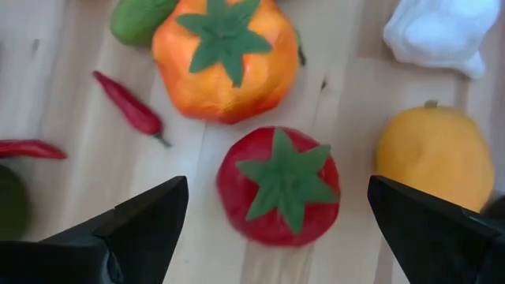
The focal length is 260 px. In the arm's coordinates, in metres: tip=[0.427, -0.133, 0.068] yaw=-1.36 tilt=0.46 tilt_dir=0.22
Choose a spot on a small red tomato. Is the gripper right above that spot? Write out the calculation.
Small red tomato: at (278, 187)
Spot straight below the gripper: (277, 188)
Offset right in the image ~ 0.001 m
Offset up in the image ~ 0.001 m
Image right, in the arm's axes = (cos(yaw), sin(yaw)) = (cos(-1.36), sin(-1.36)) = (0.209, -0.978)
Image up, in the arm's axes = (-sin(yaw), cos(yaw)) = (0.978, 0.209)
Move = offset right * image right + offset up * image up = 0.001 * (0.209, -0.978) + 0.001 * (0.978, 0.209) = (0.001, -0.001) m
Goal = tip + move = (0.427, -0.133) + (0.001, -0.001) = (0.428, -0.134) m
Distance to move = sqrt(0.001**2 + (-0.001)**2) = 0.001 m
Lined up (within 0.02 m)? 0.001 < 0.02, so yes
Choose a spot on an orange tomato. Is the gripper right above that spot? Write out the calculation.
Orange tomato: at (225, 57)
Spot straight below the gripper: (277, 188)
Offset right in the image ~ -0.023 m
Offset up in the image ~ 0.062 m
Image right, in the arm's axes = (cos(yaw), sin(yaw)) = (cos(-1.36), sin(-1.36)) = (0.209, -0.978)
Image up, in the arm's axes = (-sin(yaw), cos(yaw)) = (0.978, 0.209)
Move = offset right * image right + offset up * image up = -0.023 * (0.209, -0.978) + 0.062 * (0.978, 0.209) = (0.056, 0.035) m
Goal = tip + move = (0.427, -0.133) + (0.056, 0.035) = (0.483, -0.098) m
Distance to move = sqrt(0.056**2 + 0.035**2) = 0.066 m
Lined up (within 0.02 m)? 0.066 >= 0.02, so no
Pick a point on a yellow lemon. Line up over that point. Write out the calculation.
Yellow lemon: at (435, 156)
Spot straight below the gripper: (277, 188)
Offset right in the image ~ 0.081 m
Offset up in the image ~ 0.014 m
Image right, in the arm's axes = (cos(yaw), sin(yaw)) = (cos(-1.36), sin(-1.36)) = (0.209, -0.978)
Image up, in the arm's axes = (-sin(yaw), cos(yaw)) = (0.978, 0.209)
Move = offset right * image right + offset up * image up = 0.081 * (0.209, -0.978) + 0.014 * (0.978, 0.209) = (0.031, -0.076) m
Goal = tip + move = (0.427, -0.133) + (0.031, -0.076) = (0.458, -0.209) m
Distance to move = sqrt(0.031**2 + (-0.076)**2) = 0.082 m
Lined up before the move (within 0.02 m)? 0.082 >= 0.02, so no
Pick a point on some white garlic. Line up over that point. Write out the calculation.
White garlic: at (440, 31)
Spot straight below the gripper: (277, 188)
Offset right in the image ~ 0.089 m
Offset up in the image ~ 0.081 m
Image right, in the arm's axes = (cos(yaw), sin(yaw)) = (cos(-1.36), sin(-1.36)) = (0.209, -0.978)
Image up, in the arm's axes = (-sin(yaw), cos(yaw)) = (0.978, 0.209)
Move = offset right * image right + offset up * image up = 0.089 * (0.209, -0.978) + 0.081 * (0.978, 0.209) = (0.098, -0.070) m
Goal = tip + move = (0.427, -0.133) + (0.098, -0.070) = (0.525, -0.203) m
Distance to move = sqrt(0.098**2 + (-0.070)**2) = 0.120 m
Lined up before the move (within 0.02 m)? 0.120 >= 0.02, so no
